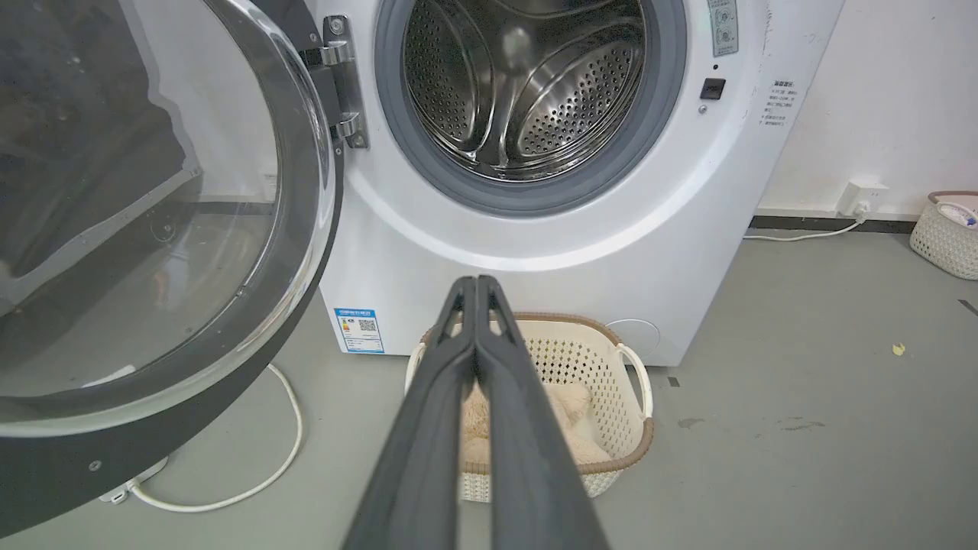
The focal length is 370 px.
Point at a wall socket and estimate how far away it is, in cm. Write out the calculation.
Location: (867, 192)
Endpoints: (840, 197), (885, 197)
Apparent size = 885 − 840 = 45 px
Physical size ≈ 11.6 cm
Depth = focal length × physical size ÷ apparent size = 370 × 11.6 ÷ 45 = 95.4 cm
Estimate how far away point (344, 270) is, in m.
0.564
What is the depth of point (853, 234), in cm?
105.7
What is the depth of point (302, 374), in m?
0.684
